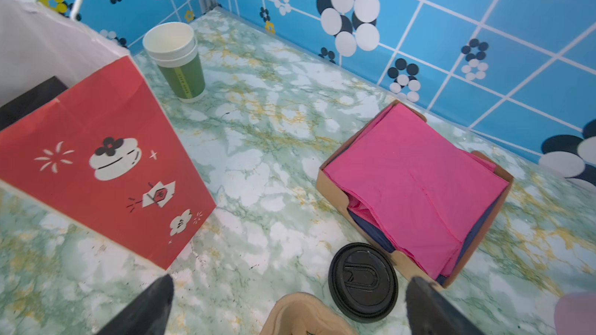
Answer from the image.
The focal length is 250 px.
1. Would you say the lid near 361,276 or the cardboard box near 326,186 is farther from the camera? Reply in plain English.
I'd go with the cardboard box.
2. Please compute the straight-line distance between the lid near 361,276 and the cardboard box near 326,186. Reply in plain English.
They're about 12.3 centimetres apart.
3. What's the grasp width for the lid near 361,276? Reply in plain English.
Roughly 8.8 centimetres.
